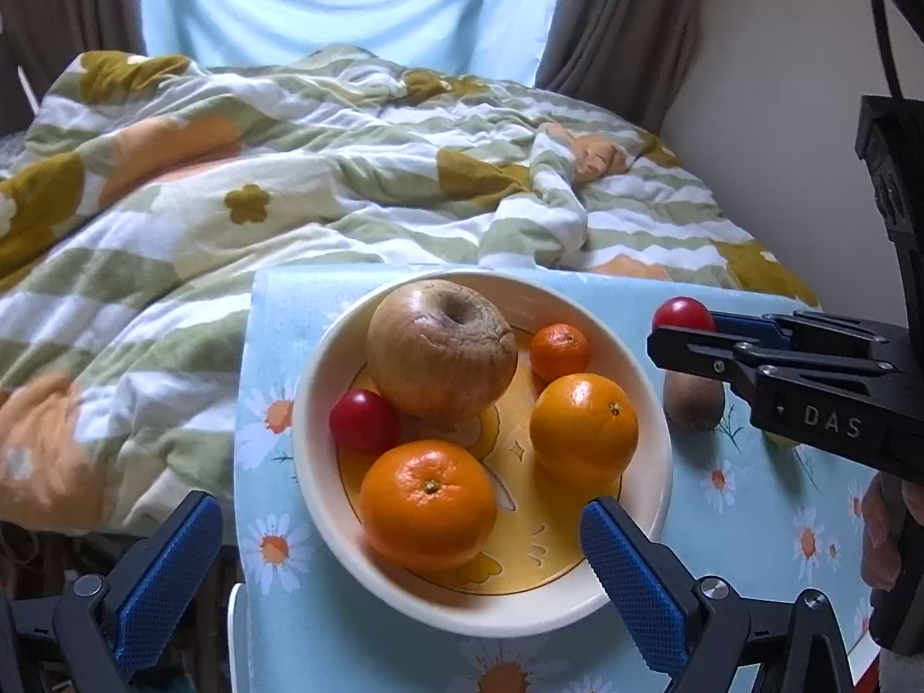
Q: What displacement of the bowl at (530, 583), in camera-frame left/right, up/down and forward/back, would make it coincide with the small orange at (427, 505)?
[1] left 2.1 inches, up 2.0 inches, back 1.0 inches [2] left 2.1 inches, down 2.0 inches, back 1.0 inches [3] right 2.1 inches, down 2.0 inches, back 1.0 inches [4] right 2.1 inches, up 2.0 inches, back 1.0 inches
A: 1
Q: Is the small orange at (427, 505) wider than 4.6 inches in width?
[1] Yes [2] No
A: 2
